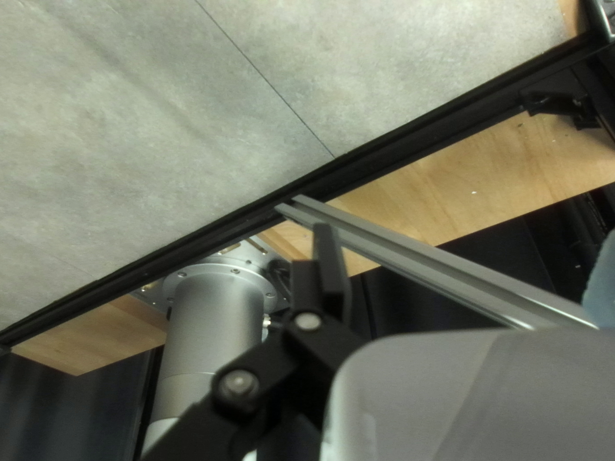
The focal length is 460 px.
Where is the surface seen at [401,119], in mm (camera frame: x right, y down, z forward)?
(63, -75, 318)

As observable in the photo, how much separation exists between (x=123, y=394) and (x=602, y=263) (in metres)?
0.900

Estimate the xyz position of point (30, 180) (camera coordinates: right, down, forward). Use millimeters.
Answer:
(-226, -41, 357)

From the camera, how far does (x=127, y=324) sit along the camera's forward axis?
1.756 feet

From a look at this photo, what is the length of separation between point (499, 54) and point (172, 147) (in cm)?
22.2

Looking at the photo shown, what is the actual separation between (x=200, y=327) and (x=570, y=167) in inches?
13.01

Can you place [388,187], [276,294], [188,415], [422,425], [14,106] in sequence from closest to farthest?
[422,425], [188,415], [276,294], [14,106], [388,187]

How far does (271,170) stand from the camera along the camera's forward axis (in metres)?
0.353

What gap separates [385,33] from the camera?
0.271 metres

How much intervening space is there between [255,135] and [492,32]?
0.159 meters

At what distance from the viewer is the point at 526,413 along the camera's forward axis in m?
0.070

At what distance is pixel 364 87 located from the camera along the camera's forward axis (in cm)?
29.8

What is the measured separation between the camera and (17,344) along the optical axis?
54.5 cm

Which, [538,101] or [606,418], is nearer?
[606,418]

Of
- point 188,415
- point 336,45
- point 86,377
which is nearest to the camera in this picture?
point 188,415

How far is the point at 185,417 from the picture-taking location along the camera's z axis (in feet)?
0.311

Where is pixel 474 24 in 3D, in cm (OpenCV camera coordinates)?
(9.3, -11.6, 26.8)

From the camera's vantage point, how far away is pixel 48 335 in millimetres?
564

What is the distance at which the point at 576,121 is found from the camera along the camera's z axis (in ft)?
0.976

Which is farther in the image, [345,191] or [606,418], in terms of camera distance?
[345,191]

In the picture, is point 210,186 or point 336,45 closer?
point 336,45

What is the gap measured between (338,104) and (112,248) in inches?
10.21

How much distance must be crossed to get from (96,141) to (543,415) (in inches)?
13.15
